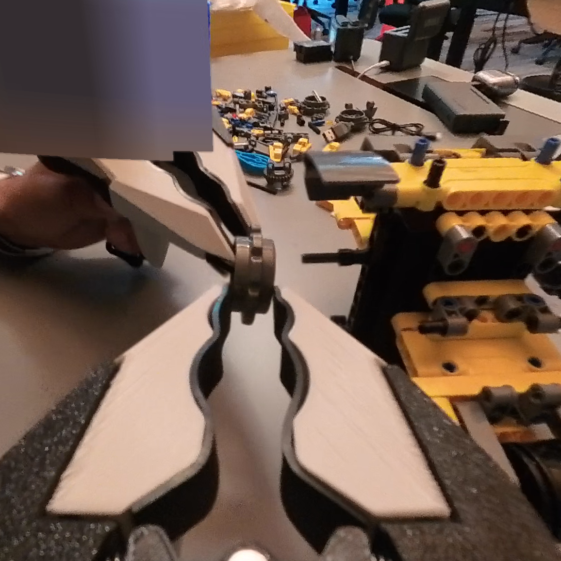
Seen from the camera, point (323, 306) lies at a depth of 27.1 cm.
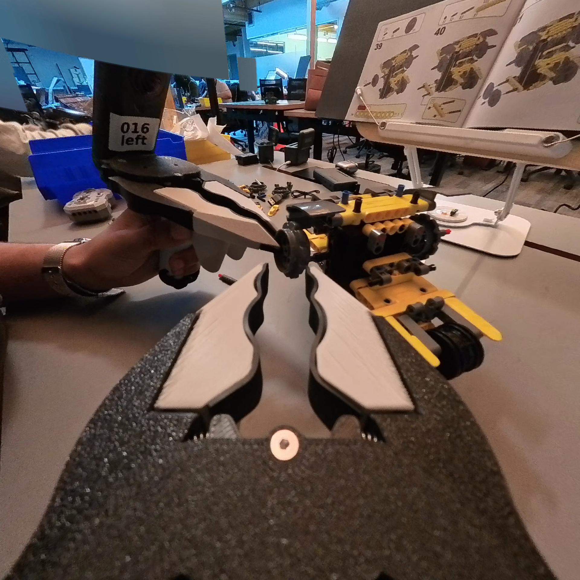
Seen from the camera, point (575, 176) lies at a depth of 276.0 cm.
